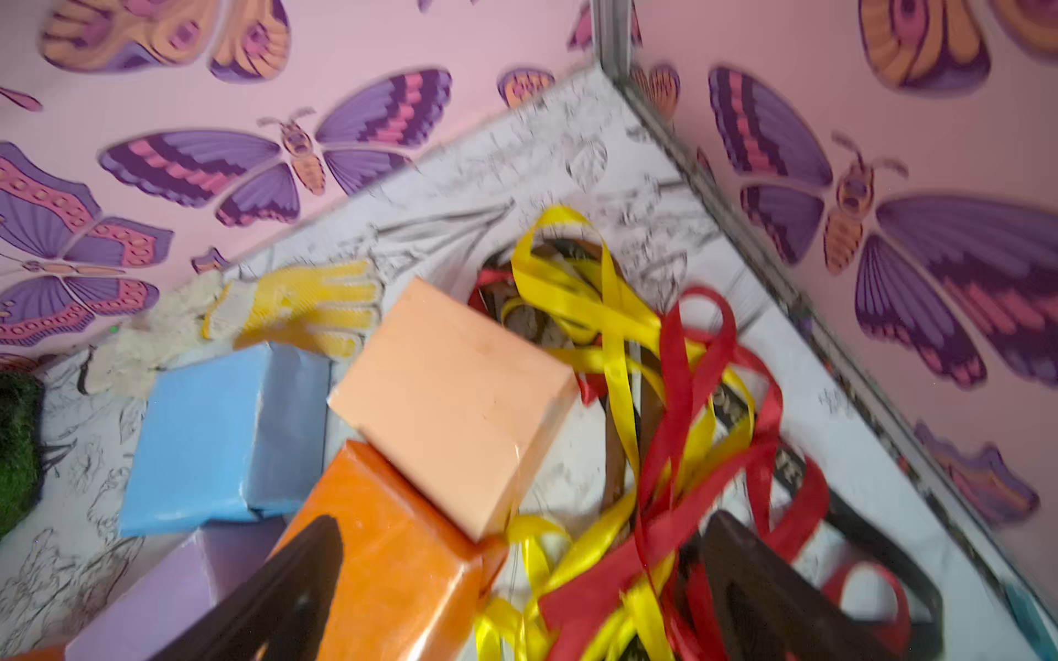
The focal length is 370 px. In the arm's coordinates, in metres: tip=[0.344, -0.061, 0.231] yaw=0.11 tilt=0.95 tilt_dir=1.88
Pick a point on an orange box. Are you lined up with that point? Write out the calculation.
Orange box: at (457, 397)
Going straight down, the gripper lands at: (592, 526)
Offset right in the picture ≈ -0.093 m
Offset up in the picture ≈ 0.082 m
Picture right, in the arm's axes = (cos(yaw), sin(yaw)) = (cos(0.11), sin(0.11)) = (0.994, 0.110)
Picture up, in the arm's axes = (-sin(yaw), cos(yaw)) = (-0.110, 0.994)
Move = offset right × picture right + offset up × picture up = -0.093 × (0.994, 0.110) + 0.082 × (-0.110, 0.994) = (-0.101, 0.071) m
Target = tip + move = (0.344, -0.061) + (-0.101, 0.071) = (0.243, 0.010) m
Length of the move = √((-0.101)² + 0.071²) = 0.123 m
Lined up (within 0.02 m)? 0.123 ≥ 0.02, so no
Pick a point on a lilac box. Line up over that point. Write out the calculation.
Lilac box: at (222, 554)
Going straight down, the gripper lands at: (592, 526)
Offset right in the picture ≈ -0.281 m
Offset up in the picture ≈ -0.021 m
Picture right, in the arm's axes = (cos(yaw), sin(yaw)) = (cos(0.11), sin(0.11)) = (0.994, 0.110)
Picture up, in the arm's axes = (-sin(yaw), cos(yaw)) = (-0.110, 0.994)
Move = offset right × picture right + offset up × picture up = -0.281 × (0.994, 0.110) + (-0.021) × (-0.110, 0.994) = (-0.277, -0.052) m
Target = tip + move = (0.344, -0.061) + (-0.277, -0.052) = (0.067, -0.113) m
Length of the move = √((-0.277)² + (-0.052)²) = 0.282 m
Lined up already (within 0.02 m)? 0.282 ≥ 0.02, so no
